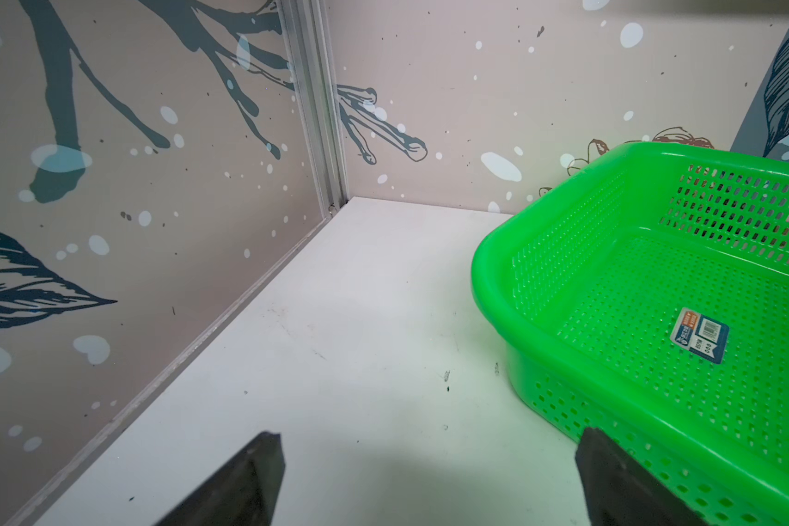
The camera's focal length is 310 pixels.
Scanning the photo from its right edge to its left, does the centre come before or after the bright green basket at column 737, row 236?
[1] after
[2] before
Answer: 1
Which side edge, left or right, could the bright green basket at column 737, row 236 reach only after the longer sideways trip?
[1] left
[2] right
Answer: 1
